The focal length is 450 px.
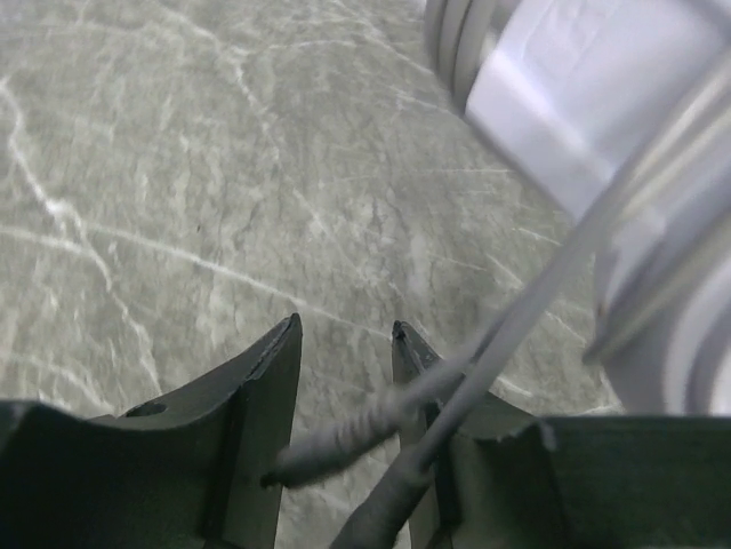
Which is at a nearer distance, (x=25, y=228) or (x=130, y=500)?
(x=130, y=500)

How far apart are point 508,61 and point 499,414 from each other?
0.188ft

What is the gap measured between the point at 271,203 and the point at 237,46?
0.616 feet

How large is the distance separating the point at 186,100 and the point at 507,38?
37.5 centimetres

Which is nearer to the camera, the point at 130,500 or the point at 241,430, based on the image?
the point at 130,500

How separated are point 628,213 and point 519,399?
0.250 meters

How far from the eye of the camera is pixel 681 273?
6.3 centimetres

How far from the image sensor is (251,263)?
0.314 metres

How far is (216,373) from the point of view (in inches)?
3.79

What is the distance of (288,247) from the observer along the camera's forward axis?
0.323 m

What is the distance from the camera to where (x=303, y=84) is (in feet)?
1.332

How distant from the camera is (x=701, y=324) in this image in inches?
2.48

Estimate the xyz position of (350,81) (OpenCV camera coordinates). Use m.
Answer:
(-0.013, -0.182, 0.414)

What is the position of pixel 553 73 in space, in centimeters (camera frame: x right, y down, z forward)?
(2.8, -3.0, 6.5)

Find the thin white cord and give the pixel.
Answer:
(537, 310)

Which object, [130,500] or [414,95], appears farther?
[414,95]

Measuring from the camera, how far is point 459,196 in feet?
1.197

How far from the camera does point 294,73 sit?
0.412 m
